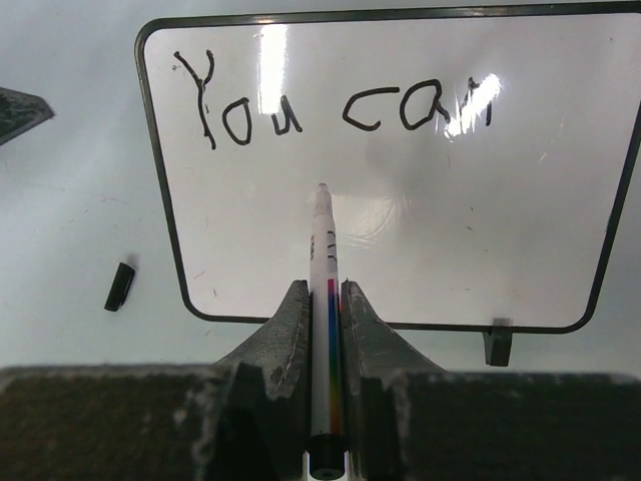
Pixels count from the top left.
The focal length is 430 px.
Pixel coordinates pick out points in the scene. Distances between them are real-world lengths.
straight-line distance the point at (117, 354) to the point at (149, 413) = 365 mm
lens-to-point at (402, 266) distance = 295 mm
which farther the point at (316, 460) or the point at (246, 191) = The point at (246, 191)
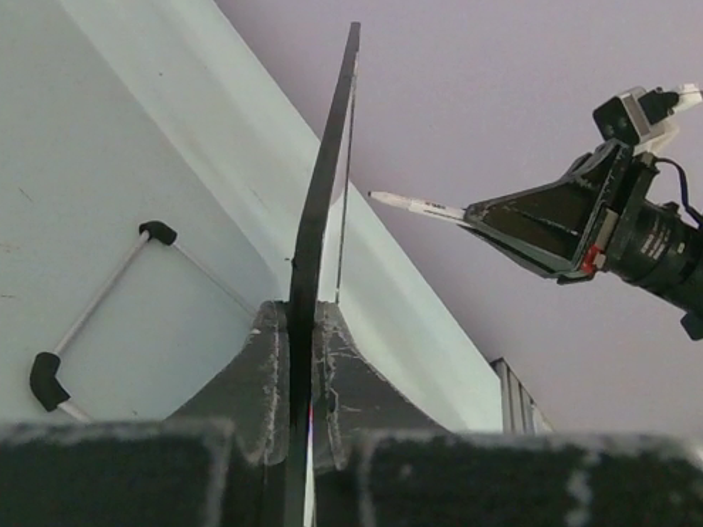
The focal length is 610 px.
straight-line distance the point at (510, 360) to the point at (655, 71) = 412 mm
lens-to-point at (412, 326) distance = 678 mm
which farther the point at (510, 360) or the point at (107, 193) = The point at (510, 360)
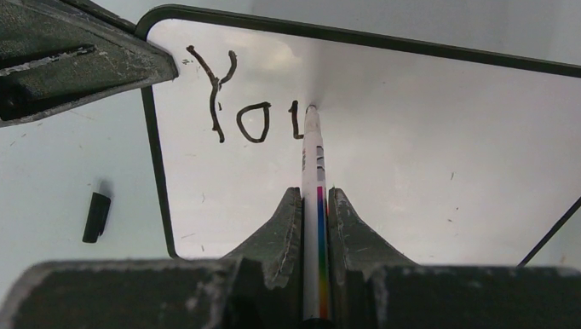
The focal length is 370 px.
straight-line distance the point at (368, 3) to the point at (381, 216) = 220 mm
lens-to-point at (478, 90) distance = 189 mm
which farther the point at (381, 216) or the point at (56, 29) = The point at (381, 216)
